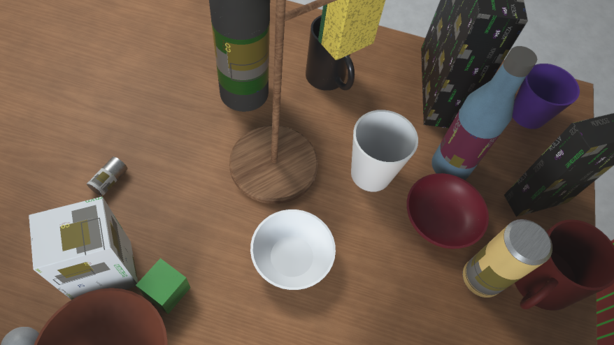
Verify: the box near <568, 165> has smaller depth from the camera than the cup near <382, 145>.
[1] No
[2] Yes
[2] Yes
Work out how far the spot at pixel <431, 94> is from the camera's viewpoint.
[1] 141.6 cm
[2] 72.8 cm
[2] 72.8 cm
the camera and the bowl near <292, 249> less than 100 cm apart?
[1] Yes
[2] No
[1] Yes
Work out how far the spot at pixel <436, 193> is from the camera's viewpoint.
[1] 68.7 cm
[2] 14.1 cm
[3] 23.9 cm
[4] 40.5 cm
[1] 68.7 cm
Camera distance of the spot at pixel <372, 120>?
[1] 30.5 cm
[2] 20.9 cm
[3] 64.8 cm
[4] 44.5 cm
[3] 64.8 cm
In terms of distance to the camera, which is greater: the spot at pixel <580, 1> or the spot at pixel <511, 287>?
[1] the spot at pixel <511, 287>
[2] the spot at pixel <580, 1>
[2] the spot at pixel <580, 1>
depth of the spot at pixel <142, 144>
[1] 147.5 cm
[2] 69.7 cm
[3] 101.4 cm
[4] 47.9 cm
[2] 69.7 cm
